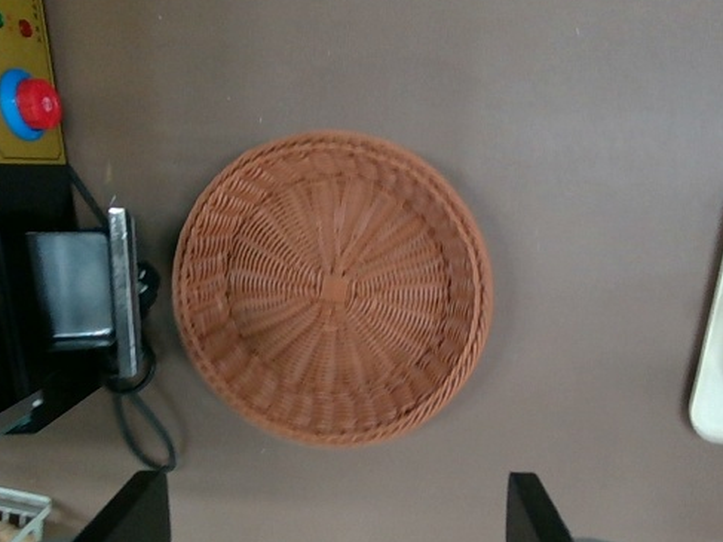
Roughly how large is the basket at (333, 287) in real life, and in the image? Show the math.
Physical span ≈ 28.7 cm
Edges: (174, 289), (492, 289)
Span in pixels = 492 − 174 = 318 px
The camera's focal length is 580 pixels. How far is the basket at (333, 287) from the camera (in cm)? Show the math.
Depth = focal length × physical span / span in pixels = 580 × 28.7 / 318 = 52.3 cm
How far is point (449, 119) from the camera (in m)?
0.54
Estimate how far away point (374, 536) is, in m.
0.64
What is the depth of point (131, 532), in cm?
12.6
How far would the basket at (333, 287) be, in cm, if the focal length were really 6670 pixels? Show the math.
Depth = focal length × physical span / span in pixels = 6670 × 28.7 / 318 = 602.0 cm
